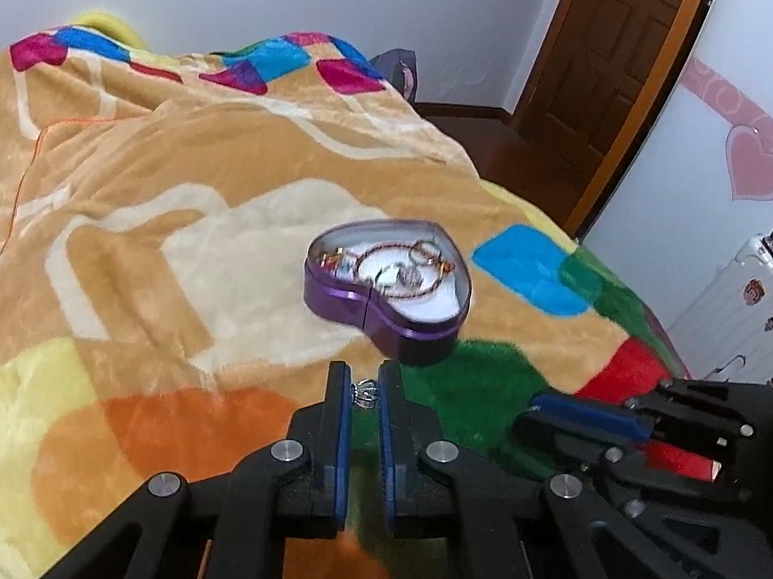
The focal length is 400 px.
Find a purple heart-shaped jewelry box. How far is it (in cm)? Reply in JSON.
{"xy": [392, 278], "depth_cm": 24.3}
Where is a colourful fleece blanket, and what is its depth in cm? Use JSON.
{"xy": [133, 207], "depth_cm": 25.3}
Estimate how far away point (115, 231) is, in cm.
23.6
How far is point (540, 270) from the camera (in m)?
0.31
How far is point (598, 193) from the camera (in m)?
1.11
